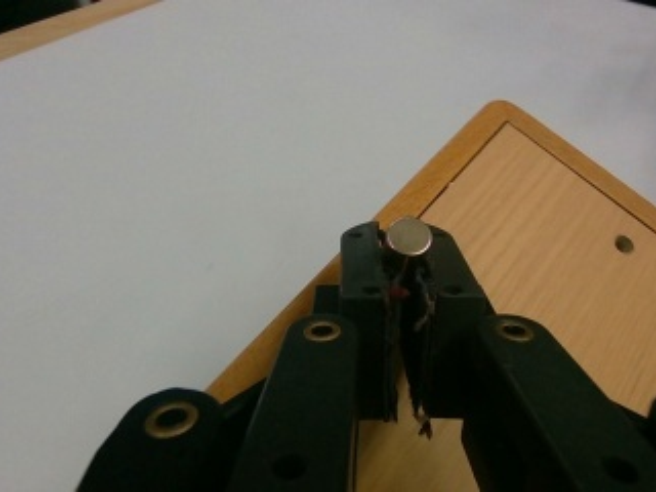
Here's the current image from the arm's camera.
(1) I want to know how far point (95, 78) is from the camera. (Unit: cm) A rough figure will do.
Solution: approximately 31 centimeters
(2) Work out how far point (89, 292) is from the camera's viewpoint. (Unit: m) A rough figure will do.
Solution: approximately 0.19 meters
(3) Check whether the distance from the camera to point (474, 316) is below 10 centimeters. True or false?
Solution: true
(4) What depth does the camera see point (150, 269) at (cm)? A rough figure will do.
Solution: approximately 20 centimeters
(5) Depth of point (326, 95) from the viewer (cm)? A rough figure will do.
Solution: approximately 30 centimeters
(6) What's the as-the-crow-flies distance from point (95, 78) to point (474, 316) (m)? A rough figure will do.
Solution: approximately 0.32 meters
